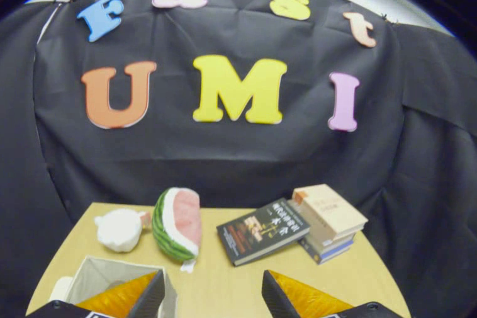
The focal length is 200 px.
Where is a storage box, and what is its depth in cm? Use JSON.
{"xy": [102, 273], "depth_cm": 36.3}
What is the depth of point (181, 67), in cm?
64.1
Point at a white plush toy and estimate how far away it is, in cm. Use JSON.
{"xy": [122, 225], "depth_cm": 55.4}
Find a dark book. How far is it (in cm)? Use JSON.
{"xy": [273, 226], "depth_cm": 59.2}
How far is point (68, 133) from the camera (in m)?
0.71
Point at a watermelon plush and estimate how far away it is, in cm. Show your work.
Pixel: (175, 216)
Endpoints: (151, 225), (201, 225)
Span in the image = 201 - 151 = 50 px
Real span ≈ 14.3 cm
Depth = focal length × real span / span in the image = 200 × 14.3 / 50 = 57.2 cm
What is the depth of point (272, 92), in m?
0.70
